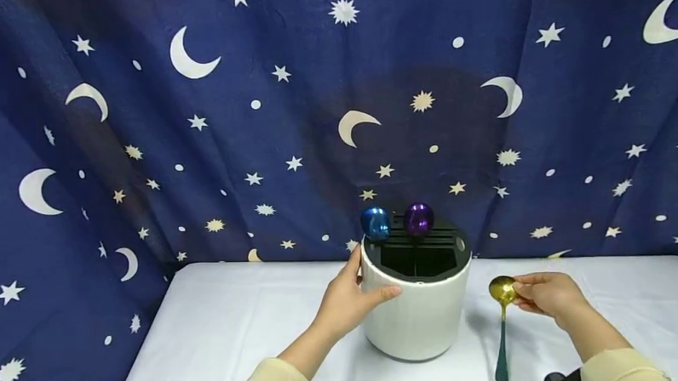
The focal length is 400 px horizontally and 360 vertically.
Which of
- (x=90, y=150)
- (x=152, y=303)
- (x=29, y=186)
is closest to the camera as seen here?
(x=29, y=186)

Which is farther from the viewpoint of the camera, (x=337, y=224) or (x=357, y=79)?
(x=337, y=224)

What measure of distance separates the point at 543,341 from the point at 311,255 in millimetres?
421

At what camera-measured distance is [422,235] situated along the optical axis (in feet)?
1.78

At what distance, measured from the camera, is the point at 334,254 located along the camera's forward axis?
782 millimetres

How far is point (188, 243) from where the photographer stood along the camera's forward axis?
0.80 meters

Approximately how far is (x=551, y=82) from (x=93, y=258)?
67.2 cm

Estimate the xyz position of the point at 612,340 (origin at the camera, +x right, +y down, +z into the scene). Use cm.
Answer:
(28.7, 17.6, 43.4)

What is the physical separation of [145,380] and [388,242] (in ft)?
1.49

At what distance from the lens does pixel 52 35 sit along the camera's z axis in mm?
519

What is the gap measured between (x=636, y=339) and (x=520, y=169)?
0.34 m

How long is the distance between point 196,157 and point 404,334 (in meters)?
0.43

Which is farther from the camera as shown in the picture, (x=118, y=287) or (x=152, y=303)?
(x=152, y=303)

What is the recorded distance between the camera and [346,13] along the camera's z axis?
462mm

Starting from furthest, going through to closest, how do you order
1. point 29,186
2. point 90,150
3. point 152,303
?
1. point 152,303
2. point 90,150
3. point 29,186

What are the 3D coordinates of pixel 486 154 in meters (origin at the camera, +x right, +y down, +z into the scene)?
(0.218, -0.058, 0.603)

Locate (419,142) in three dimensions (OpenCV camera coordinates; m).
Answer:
(0.119, -0.079, 0.599)

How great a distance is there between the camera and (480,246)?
0.76 m

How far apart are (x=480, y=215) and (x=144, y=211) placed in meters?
0.61

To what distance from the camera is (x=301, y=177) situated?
2.139 feet

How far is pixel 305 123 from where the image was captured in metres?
0.59

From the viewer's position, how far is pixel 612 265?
29.65 inches

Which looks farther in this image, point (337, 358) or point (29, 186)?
point (337, 358)
